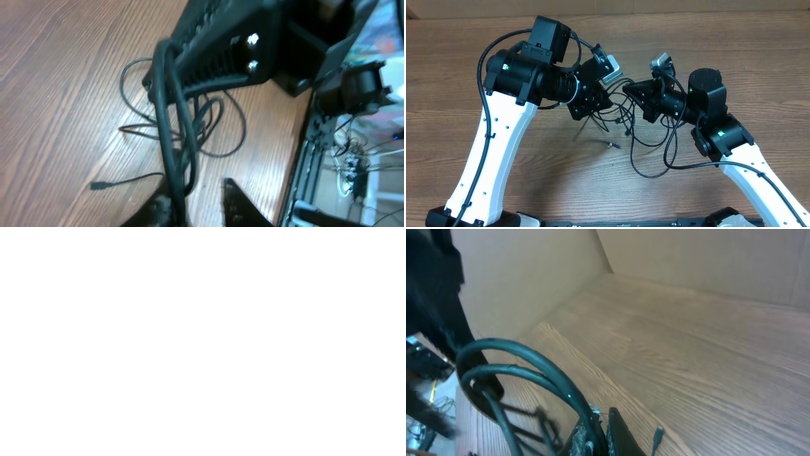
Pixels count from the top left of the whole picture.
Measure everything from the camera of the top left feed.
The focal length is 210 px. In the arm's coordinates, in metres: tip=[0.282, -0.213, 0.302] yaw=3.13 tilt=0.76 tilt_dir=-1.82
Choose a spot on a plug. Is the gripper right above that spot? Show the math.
Plug: pixel (98, 185)
Going straight down, the gripper lands at: (165, 174)
Offset right in the image ≈ -0.116 m
Offset up in the image ≈ -0.020 m
Image right, in the arm's axes = (cos(yaw), sin(yaw)) = (cos(3.13), sin(3.13)) = (-1.000, 0.012)
Image up, in the arm's axes = (-sin(yaw), cos(yaw)) = (-0.012, -1.000)
Move = offset right · image right + offset up · image up = -0.116 · (-1.000, 0.012) + (-0.020) · (-0.012, -1.000) = (0.116, 0.019) m
Target = tip + move = (0.282, -0.213) + (0.116, 0.019) = (0.398, -0.194) m
Length of the move = √(0.116² + 0.019²) = 0.118 m
Lined up (within 0.02 m)? 0.118 ≥ 0.02, so no
